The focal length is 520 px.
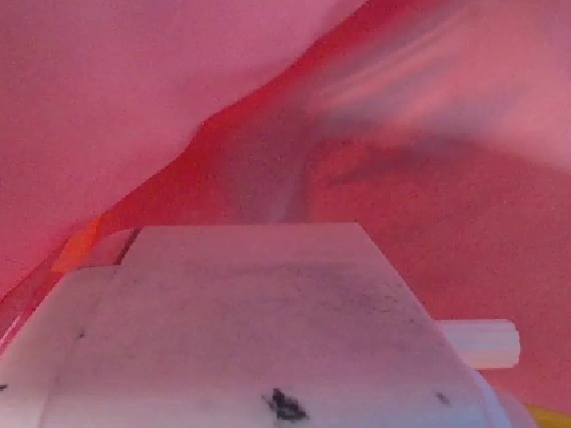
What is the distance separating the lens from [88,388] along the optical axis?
0.053 m

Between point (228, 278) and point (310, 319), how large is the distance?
1.8 centimetres

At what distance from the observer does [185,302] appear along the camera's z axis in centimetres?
7.3

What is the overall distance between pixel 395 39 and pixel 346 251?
0.450ft

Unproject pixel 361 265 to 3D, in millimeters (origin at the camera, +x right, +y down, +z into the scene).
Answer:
(13, 9, 89)

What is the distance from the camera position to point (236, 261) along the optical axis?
0.289 feet

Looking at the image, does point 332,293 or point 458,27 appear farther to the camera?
point 458,27

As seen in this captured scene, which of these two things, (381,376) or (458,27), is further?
(458,27)

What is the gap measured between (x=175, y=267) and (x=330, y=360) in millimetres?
35

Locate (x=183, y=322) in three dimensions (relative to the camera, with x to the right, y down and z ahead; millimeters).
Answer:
(-13, 14, 67)

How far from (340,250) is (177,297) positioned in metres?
0.034

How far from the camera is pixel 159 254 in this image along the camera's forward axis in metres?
0.091

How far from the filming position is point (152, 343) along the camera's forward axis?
0.062 m

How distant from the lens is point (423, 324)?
0.069 metres

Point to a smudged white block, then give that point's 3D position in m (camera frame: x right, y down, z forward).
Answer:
(226,419), at (-0.006, 0.021, 0.051)

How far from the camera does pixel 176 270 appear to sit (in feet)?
0.274

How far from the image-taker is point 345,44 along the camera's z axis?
0.695 ft
